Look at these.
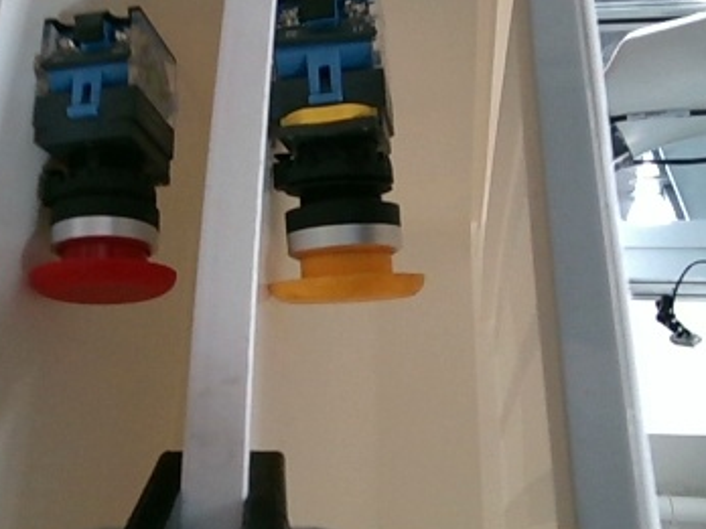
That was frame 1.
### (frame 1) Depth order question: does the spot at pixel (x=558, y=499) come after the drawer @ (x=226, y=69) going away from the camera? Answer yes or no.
No

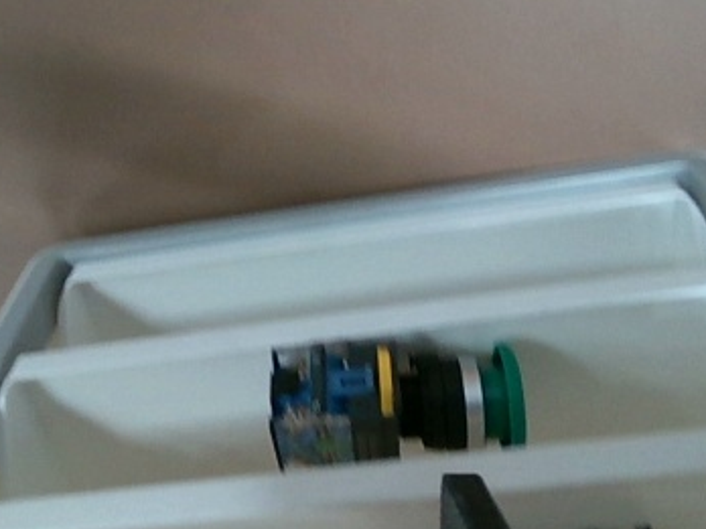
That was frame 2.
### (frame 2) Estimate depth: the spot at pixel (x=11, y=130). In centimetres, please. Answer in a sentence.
The estimated depth of the spot at pixel (x=11, y=130) from the camera is 30.9cm.

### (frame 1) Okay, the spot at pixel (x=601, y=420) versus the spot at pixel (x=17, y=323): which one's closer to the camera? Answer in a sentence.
Of the spot at pixel (x=601, y=420) and the spot at pixel (x=17, y=323), the shallower in depth is the spot at pixel (x=601, y=420).

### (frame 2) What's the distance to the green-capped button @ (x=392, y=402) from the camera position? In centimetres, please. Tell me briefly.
Measured from the camera, the green-capped button @ (x=392, y=402) is 23.8cm away.

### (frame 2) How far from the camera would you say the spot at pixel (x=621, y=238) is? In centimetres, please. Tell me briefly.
The spot at pixel (x=621, y=238) is at a depth of 30.5cm.

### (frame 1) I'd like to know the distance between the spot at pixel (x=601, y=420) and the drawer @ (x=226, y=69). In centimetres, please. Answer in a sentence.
distance from the spot at pixel (x=601, y=420) to the drawer @ (x=226, y=69) is roughly 10.2cm

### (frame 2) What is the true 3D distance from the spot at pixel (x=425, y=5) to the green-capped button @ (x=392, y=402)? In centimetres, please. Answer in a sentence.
Measured point to point, the spot at pixel (x=425, y=5) and the green-capped button @ (x=392, y=402) are 14.3cm apart.

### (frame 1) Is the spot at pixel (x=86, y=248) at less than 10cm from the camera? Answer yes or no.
No

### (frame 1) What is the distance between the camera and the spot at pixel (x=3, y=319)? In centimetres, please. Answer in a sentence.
Relative to the camera, the spot at pixel (x=3, y=319) sits at a depth of 17.9cm.

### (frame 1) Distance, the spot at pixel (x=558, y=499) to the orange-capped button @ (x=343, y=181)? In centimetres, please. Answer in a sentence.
Going straight from the spot at pixel (x=558, y=499) to the orange-capped button @ (x=343, y=181) covers 9.1cm.

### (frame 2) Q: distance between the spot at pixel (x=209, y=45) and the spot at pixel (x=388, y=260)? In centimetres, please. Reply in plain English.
Straight-line distance, the spot at pixel (x=209, y=45) to the spot at pixel (x=388, y=260): 10.8cm.

